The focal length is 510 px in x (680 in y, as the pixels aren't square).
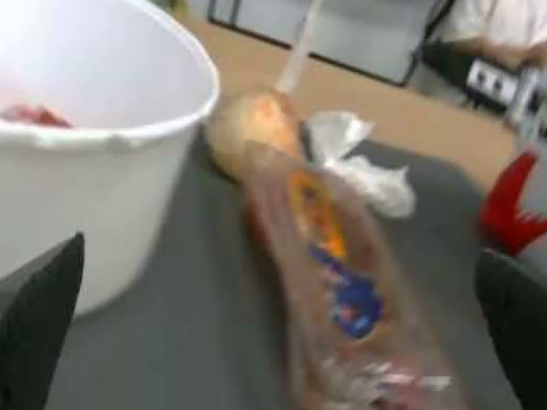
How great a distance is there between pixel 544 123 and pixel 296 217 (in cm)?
14.7

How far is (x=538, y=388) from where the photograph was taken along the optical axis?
0.104 metres

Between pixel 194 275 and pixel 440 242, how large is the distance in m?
0.307

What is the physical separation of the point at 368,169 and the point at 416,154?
0.806ft

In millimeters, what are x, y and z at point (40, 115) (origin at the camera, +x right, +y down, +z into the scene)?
(-147, -42, 315)

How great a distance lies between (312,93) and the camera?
700 millimetres

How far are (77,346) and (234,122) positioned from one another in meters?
0.208

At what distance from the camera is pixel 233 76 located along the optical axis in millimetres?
627

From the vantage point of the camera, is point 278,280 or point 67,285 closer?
point 67,285

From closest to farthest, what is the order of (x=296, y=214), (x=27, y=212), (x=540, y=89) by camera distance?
1. (x=27, y=212)
2. (x=540, y=89)
3. (x=296, y=214)

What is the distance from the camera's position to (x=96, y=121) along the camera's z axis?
0.336m

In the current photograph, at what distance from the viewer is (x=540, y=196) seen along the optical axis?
523 millimetres

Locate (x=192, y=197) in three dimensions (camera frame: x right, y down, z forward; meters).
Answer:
(-0.061, -0.004, 0.381)

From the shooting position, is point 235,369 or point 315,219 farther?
point 315,219

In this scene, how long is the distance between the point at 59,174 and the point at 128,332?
88 millimetres

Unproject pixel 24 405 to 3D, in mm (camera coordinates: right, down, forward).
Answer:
(-48, 29, 93)

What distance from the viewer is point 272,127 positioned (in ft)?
1.379

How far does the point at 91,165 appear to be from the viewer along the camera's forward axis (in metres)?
0.205

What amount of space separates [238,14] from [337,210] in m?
2.902

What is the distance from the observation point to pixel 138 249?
27.1 centimetres

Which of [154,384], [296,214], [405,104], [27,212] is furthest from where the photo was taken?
[405,104]

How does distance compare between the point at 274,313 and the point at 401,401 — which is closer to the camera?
the point at 401,401

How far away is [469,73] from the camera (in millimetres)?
314
